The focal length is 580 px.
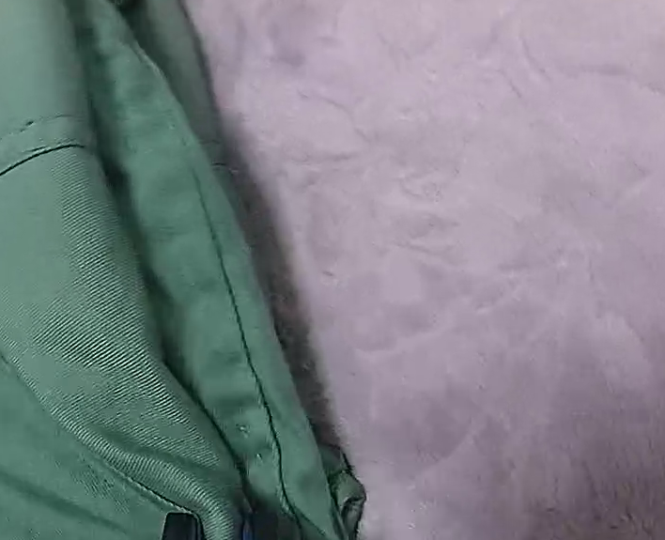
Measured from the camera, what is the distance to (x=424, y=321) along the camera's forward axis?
11.1 cm

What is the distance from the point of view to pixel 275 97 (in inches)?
5.57

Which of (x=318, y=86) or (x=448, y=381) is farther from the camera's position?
(x=318, y=86)

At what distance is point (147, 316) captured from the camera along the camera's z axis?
11.5cm

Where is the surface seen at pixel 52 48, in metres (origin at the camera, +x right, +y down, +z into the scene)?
(-0.070, -0.062, 0.133)

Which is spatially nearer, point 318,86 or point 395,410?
point 395,410

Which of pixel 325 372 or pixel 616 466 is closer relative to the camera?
pixel 616 466

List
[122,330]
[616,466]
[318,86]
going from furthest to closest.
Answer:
[318,86]
[122,330]
[616,466]

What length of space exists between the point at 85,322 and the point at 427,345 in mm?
69

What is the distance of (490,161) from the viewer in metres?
0.115

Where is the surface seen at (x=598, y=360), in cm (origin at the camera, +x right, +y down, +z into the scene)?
(4.8, 1.4, 9.5)

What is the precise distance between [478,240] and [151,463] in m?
0.078

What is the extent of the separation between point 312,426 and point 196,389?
25 mm

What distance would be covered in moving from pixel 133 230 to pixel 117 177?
15mm

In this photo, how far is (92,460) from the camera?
0.113 metres

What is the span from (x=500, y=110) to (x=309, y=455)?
0.082 m

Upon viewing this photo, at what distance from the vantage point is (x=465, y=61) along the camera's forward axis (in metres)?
0.125

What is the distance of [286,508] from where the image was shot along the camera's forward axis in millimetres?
105

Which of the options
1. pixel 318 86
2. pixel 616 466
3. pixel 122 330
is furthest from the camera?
pixel 318 86

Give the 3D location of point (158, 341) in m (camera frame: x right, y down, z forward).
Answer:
(-0.036, 0.014, 0.114)

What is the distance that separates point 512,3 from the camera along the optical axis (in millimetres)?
122

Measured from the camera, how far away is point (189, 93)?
14.8 centimetres
